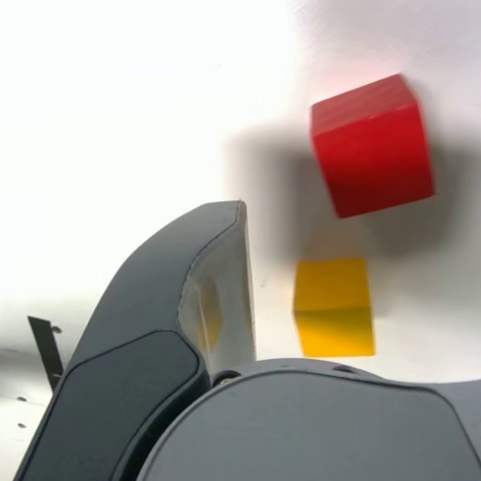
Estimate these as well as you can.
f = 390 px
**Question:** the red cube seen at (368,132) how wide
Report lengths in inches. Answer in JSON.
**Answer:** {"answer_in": 1.5}

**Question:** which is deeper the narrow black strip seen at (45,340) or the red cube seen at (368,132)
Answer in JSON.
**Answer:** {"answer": "narrow black strip"}

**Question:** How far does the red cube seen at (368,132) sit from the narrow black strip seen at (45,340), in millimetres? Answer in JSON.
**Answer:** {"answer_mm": 313}

